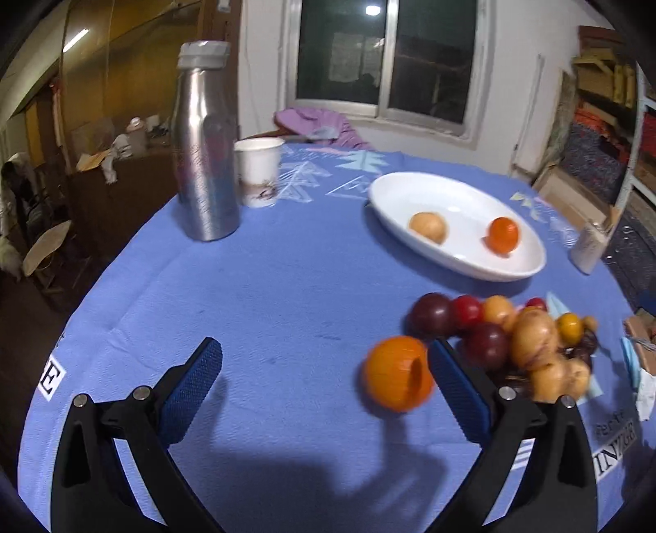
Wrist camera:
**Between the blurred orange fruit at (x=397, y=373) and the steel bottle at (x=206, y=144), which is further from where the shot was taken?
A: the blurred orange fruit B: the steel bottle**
B

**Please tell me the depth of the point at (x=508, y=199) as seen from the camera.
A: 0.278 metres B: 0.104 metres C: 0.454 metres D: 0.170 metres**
C

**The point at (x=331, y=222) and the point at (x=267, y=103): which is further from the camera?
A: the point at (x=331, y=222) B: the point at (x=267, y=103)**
B

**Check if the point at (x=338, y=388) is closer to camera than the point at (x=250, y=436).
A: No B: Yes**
A

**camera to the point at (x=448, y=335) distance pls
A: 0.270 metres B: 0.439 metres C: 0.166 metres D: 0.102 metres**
C

